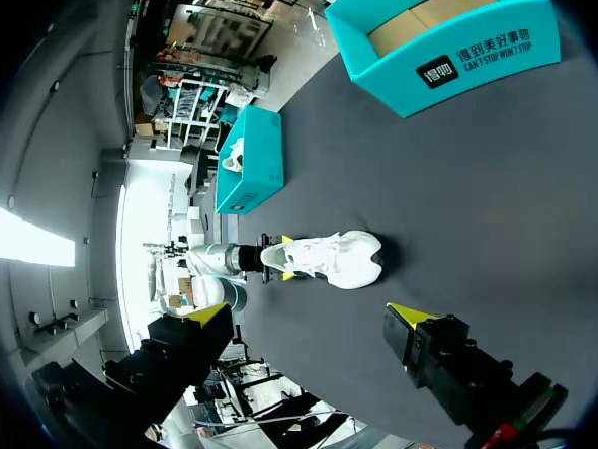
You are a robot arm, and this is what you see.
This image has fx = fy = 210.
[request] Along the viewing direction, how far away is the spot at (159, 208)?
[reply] Around 403.7 centimeters.
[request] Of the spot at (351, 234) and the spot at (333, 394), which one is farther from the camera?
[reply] The spot at (333, 394).
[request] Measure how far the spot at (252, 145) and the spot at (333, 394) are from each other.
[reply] Around 76.2 centimeters.
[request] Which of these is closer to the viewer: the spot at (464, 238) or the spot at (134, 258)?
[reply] The spot at (464, 238).
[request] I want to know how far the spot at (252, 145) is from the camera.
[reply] Around 61.8 centimeters.
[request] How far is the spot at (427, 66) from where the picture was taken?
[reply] Around 18.4 centimeters.
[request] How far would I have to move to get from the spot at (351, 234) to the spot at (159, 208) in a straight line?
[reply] Around 491.0 centimeters.
